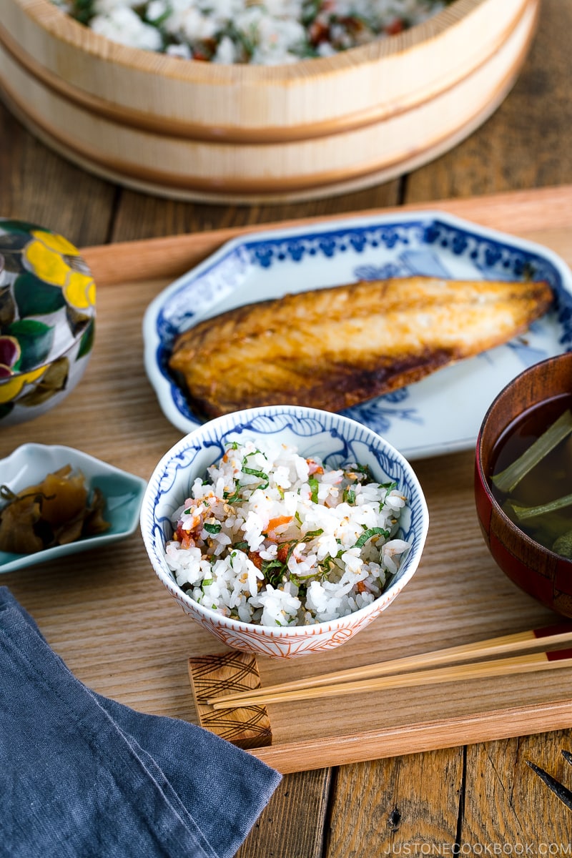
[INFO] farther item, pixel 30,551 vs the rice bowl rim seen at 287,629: pixel 30,551
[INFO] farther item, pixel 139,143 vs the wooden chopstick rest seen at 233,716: pixel 139,143
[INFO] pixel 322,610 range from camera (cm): 53.7
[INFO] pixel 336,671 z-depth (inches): 22.7
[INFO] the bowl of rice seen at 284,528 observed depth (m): 0.551
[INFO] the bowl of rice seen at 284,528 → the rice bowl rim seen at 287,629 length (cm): 4.7
